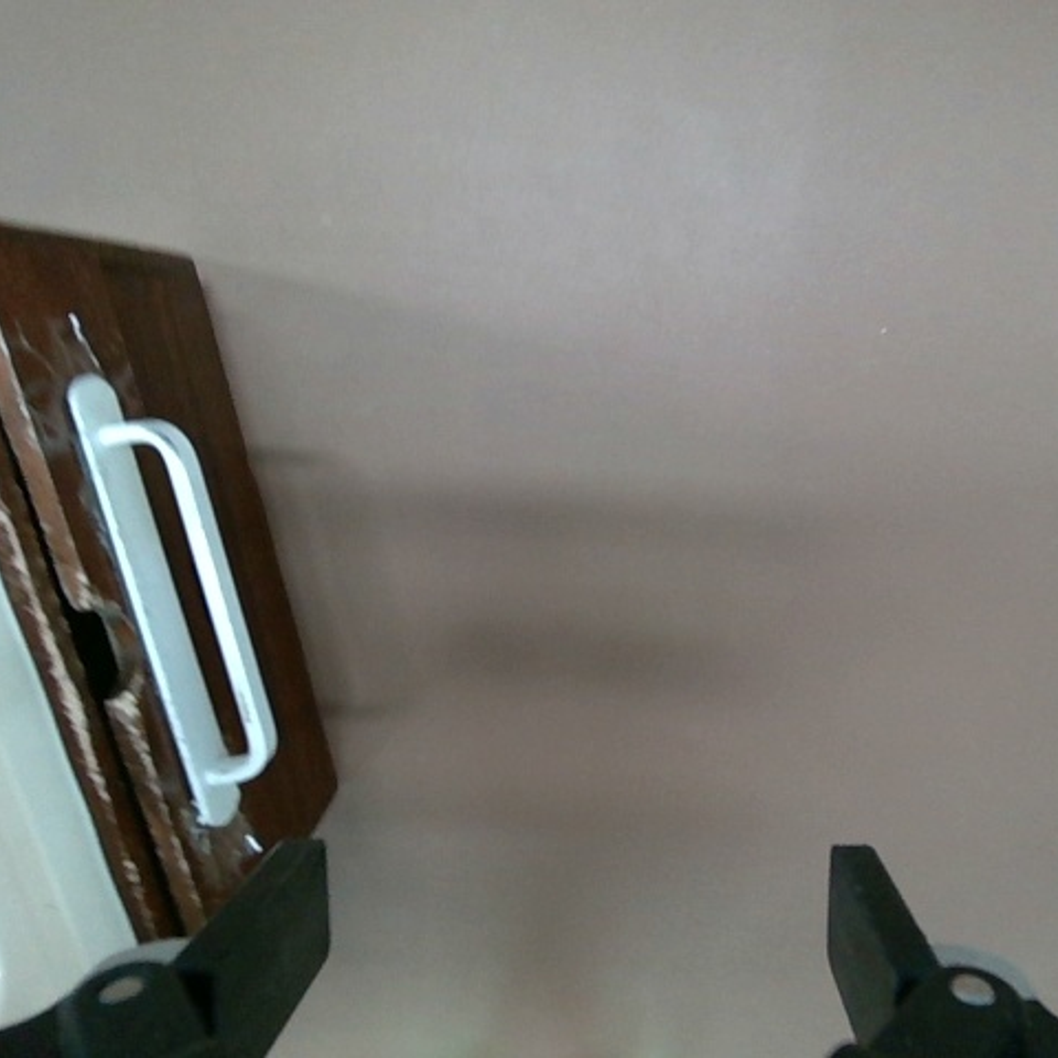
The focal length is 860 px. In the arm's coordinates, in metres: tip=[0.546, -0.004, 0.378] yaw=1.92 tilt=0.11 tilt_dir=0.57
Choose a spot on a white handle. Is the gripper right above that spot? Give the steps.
White handle: at (111, 435)
Where the gripper would land: (594, 457)
Gap right in the image ≈ -0.201 m
Gap up in the image ≈ 0.042 m
Image right, in the arm's axes = (cos(yaw), sin(yaw)) = (cos(1.92), sin(1.92)) = (-0.342, 0.940)
Image up, in the arm's axes = (-sin(yaw), cos(yaw)) = (-0.940, -0.342)
Move = gap right × image right + gap up × image up = -0.201 × (-0.342, 0.940) + 0.042 × (-0.940, -0.342) = (0.029, -0.203) m
Target = tip + move = (0.546, -0.004) + (0.029, -0.203) = (0.575, -0.207) m
Length of the move = √(0.029² + (-0.203)²) = 0.205 m
Lined up (within 0.02 m)? 0.205 ≥ 0.02, so no
